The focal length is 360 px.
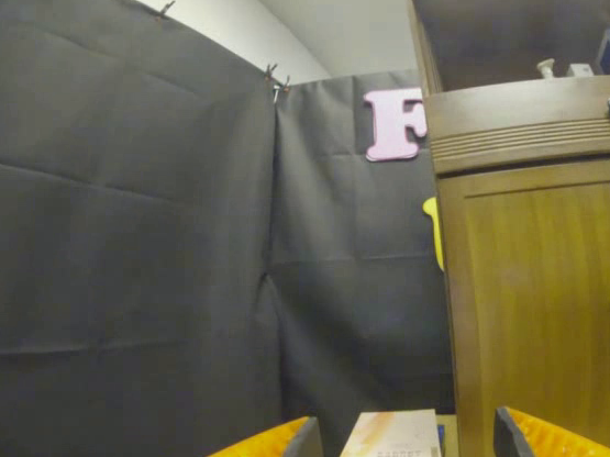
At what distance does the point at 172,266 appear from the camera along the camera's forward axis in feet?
2.77

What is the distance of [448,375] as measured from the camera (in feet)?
2.86

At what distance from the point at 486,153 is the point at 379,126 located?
0.80 metres

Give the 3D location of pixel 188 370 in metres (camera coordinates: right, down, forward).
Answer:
(-0.306, 0.377, 0.767)

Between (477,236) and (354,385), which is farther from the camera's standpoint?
(354,385)

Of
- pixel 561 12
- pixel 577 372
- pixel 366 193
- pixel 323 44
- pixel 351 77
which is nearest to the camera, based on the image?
pixel 577 372

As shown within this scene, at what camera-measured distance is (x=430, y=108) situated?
1.663 feet

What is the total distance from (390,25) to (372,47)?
0.31 meters

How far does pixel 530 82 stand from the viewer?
0.43 meters

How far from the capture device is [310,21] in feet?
7.51

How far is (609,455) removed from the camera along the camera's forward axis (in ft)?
0.20

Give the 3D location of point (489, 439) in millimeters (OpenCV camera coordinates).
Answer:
(243, 351, 368)

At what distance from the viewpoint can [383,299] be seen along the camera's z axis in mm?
989

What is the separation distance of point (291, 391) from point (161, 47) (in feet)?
4.28

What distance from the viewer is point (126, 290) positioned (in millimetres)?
737

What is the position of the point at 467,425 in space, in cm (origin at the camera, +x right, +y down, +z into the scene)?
(21.3, 32.4, 38.9)

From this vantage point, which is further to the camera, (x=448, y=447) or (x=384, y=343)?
(x=384, y=343)

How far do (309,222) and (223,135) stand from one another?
0.44m

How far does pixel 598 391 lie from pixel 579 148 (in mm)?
396

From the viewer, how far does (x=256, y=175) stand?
1178 millimetres

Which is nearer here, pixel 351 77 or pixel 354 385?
pixel 354 385

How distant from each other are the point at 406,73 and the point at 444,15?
550 millimetres

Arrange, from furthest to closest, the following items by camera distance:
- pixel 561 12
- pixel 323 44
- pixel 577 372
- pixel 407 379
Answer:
pixel 323 44 → pixel 407 379 → pixel 561 12 → pixel 577 372
